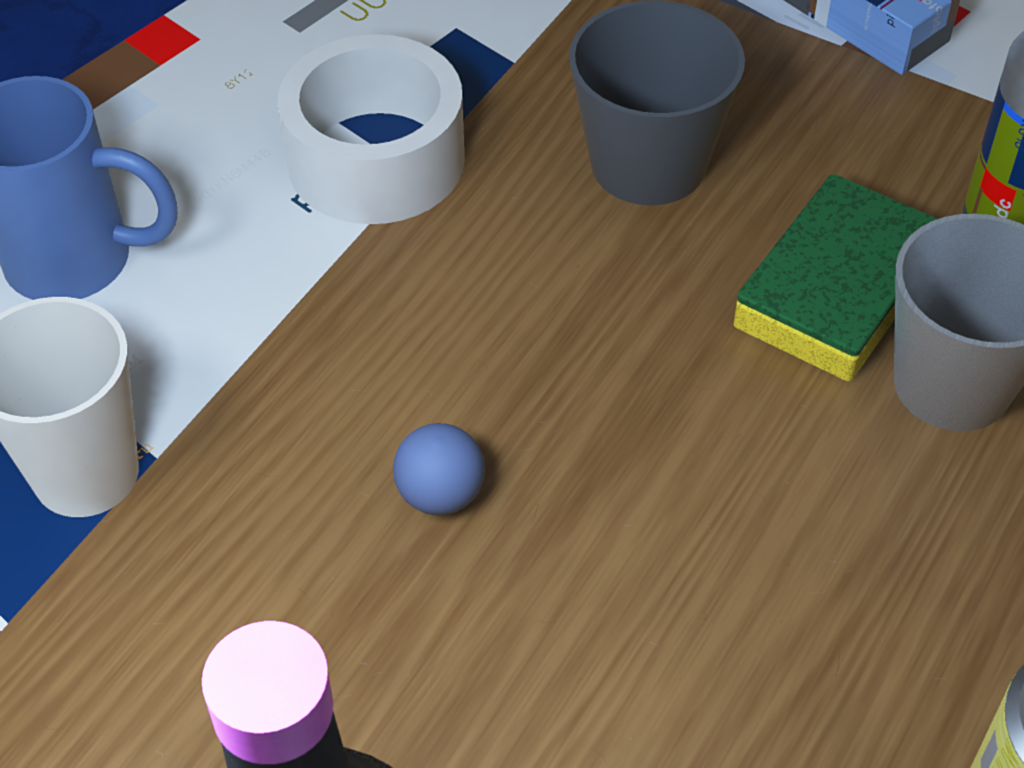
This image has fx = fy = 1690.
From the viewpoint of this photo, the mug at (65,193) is 82.7 cm away.
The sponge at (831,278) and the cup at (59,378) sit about 38.2 cm from each other.
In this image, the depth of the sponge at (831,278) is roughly 85.2 cm.
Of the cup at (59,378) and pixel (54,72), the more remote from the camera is pixel (54,72).
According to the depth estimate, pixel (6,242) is 85.1 cm from the camera.
